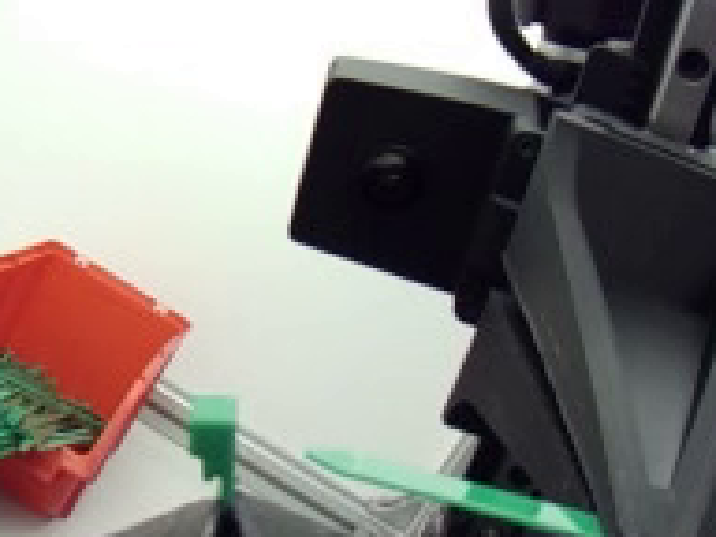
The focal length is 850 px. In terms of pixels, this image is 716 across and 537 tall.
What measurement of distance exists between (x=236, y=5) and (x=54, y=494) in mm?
488

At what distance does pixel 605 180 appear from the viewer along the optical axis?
0.154 m

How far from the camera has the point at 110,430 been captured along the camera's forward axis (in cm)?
49.8

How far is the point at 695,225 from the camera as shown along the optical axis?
152mm

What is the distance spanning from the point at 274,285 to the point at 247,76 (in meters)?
0.201

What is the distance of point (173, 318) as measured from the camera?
693 mm

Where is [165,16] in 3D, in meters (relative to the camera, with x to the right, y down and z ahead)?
(-0.181, -0.246, 0.779)

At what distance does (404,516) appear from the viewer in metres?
0.800

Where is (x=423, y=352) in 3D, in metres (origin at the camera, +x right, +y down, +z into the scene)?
(0.064, 0.080, 0.813)

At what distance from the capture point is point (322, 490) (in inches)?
31.53

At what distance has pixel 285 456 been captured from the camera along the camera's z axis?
815mm

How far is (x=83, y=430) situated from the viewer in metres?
0.606

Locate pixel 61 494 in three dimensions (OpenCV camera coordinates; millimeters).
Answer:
(-189, 147, 510)

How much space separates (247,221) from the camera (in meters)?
0.800

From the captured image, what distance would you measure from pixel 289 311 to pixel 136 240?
164 millimetres

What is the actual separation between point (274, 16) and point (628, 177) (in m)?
0.675
